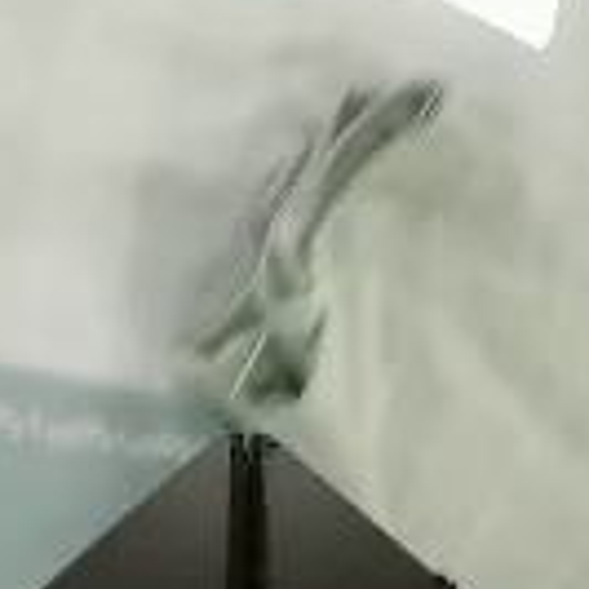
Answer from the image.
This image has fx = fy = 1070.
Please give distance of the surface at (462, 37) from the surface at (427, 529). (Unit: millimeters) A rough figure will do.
around 235 mm

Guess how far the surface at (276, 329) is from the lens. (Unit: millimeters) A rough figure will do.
around 441 mm

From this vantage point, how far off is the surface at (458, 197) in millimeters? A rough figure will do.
around 509 mm

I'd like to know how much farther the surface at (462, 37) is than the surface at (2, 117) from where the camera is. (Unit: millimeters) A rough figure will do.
around 138 mm

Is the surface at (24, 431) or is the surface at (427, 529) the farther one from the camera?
the surface at (427, 529)

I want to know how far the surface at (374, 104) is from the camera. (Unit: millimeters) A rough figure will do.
around 482 mm

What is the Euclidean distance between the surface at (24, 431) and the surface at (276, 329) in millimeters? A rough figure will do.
around 115 mm

